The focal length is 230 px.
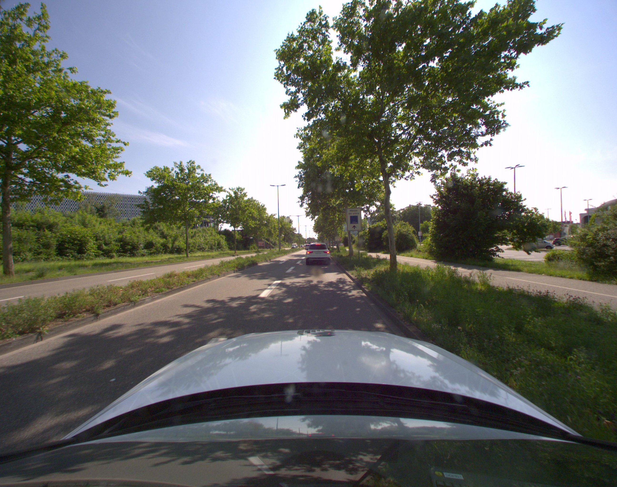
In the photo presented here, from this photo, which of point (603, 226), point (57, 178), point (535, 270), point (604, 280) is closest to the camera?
point (604, 280)

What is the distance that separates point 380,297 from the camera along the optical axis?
5.99 metres

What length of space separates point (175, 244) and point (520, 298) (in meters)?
45.6

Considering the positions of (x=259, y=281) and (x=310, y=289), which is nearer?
(x=310, y=289)

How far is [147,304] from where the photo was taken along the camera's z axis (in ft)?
19.9

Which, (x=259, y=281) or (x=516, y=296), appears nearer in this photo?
(x=516, y=296)

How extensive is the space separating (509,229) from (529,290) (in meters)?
10.8

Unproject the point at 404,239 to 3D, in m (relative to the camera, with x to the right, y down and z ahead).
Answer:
(11.19, -0.34, 28.30)

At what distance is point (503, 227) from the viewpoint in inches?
608

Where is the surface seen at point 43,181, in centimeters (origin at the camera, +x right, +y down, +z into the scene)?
(-1523, -337, 1304)

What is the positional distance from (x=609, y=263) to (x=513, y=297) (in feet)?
17.8

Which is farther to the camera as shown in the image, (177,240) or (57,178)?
(177,240)

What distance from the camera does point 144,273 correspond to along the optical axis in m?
13.9

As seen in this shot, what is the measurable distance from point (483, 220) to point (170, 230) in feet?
175

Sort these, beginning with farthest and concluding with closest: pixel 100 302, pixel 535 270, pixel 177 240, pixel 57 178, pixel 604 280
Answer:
pixel 177 240 → pixel 57 178 → pixel 535 270 → pixel 604 280 → pixel 100 302

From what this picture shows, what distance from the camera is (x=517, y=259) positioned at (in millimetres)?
22417

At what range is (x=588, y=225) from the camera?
9.08 meters

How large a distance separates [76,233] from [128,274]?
18226 mm

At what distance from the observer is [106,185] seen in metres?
14.8

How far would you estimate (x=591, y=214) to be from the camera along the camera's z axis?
9.13 metres

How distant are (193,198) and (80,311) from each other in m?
22.7

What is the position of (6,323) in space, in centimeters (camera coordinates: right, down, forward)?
(-489, 129, 368)

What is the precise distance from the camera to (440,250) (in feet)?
57.6
